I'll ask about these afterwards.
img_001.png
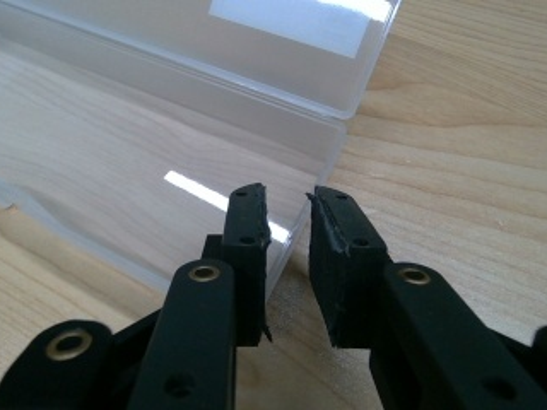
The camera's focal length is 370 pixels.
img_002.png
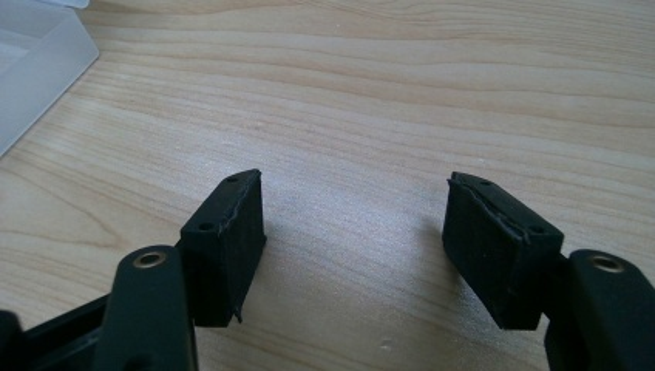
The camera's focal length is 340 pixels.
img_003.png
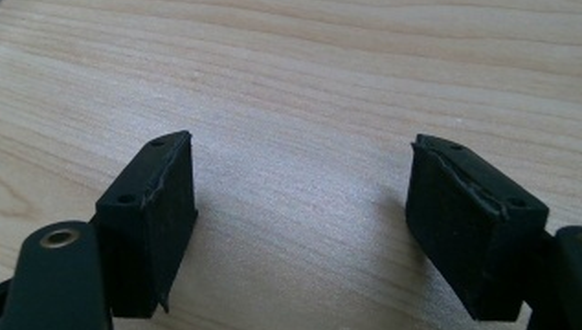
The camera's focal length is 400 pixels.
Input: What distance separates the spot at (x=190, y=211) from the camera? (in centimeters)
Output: 9.6
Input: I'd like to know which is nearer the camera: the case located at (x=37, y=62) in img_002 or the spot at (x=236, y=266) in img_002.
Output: spot at (x=236, y=266) in img_002
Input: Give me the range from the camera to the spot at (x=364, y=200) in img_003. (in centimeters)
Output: 11.1
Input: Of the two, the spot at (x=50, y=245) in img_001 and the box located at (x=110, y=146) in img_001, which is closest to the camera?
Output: spot at (x=50, y=245) in img_001
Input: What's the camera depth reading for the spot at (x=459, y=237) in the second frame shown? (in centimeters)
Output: 8.5
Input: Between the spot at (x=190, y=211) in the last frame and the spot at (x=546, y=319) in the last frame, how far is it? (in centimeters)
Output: 7.3
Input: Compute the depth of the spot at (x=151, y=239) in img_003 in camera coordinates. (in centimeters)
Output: 6.5
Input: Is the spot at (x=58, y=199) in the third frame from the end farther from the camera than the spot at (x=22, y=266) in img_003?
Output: yep
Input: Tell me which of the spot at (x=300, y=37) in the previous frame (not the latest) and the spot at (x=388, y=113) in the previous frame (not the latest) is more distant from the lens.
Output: spot at (x=300, y=37) in the previous frame (not the latest)
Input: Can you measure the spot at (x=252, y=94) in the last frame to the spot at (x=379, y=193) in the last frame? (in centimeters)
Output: 4.9
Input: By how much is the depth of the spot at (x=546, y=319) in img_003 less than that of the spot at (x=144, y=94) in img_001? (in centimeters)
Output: 8.6
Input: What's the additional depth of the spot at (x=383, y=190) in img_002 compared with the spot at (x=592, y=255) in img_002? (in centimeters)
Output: 5.4
